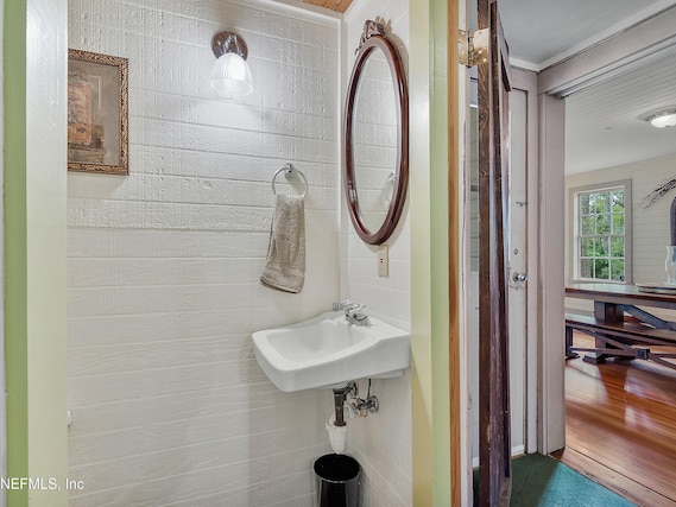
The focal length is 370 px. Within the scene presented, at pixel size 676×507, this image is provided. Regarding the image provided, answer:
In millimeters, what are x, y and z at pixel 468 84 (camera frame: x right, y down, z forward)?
(427, -553, 1219)

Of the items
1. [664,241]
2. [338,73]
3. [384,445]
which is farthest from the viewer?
[664,241]

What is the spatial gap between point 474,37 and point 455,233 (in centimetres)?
64

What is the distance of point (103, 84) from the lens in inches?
55.7

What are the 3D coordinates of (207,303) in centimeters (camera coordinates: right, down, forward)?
(-56, 21, 159)

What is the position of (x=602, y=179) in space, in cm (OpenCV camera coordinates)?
(407, -113, 576)

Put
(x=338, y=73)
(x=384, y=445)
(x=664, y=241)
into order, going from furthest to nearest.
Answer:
(x=664, y=241) → (x=338, y=73) → (x=384, y=445)

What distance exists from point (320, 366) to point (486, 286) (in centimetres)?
58

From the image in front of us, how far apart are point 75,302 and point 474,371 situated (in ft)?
5.71

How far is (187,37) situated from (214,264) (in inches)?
37.9

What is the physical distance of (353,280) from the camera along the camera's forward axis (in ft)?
5.70

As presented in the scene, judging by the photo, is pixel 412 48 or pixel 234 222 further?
pixel 234 222

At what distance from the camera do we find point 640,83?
2.69 meters

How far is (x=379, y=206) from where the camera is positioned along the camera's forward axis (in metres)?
1.50

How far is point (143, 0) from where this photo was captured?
148 cm

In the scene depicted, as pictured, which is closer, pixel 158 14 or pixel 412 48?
pixel 412 48

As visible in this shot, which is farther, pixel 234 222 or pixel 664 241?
pixel 664 241

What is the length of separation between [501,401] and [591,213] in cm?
594

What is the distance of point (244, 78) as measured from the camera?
1.53 metres

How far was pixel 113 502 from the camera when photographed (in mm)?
1446

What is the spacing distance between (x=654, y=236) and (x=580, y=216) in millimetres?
1095

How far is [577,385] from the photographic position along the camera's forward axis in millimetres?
3137

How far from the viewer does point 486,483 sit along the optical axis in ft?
3.83
